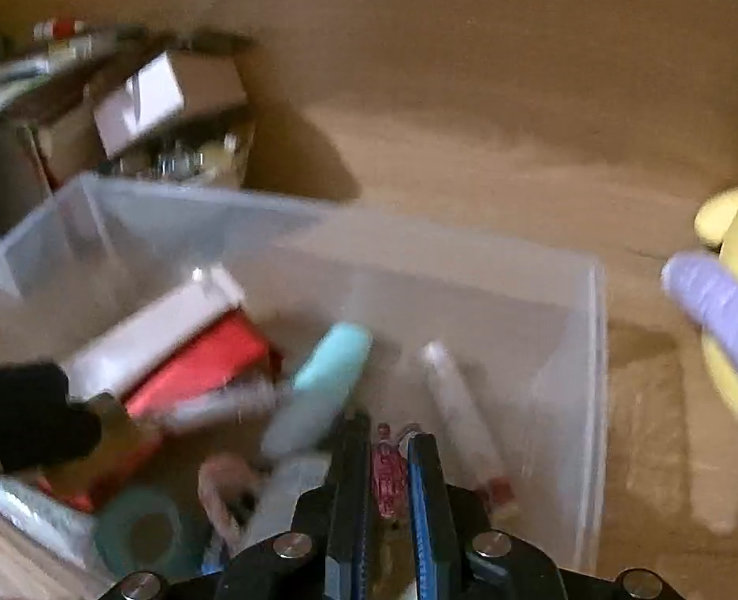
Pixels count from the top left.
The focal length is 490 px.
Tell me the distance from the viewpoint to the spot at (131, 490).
162 mm

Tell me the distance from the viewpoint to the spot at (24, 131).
235 mm

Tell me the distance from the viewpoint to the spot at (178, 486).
173 mm

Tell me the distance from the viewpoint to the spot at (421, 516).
87 mm

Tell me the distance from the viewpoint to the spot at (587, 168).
266 mm

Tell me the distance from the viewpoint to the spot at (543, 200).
291 mm

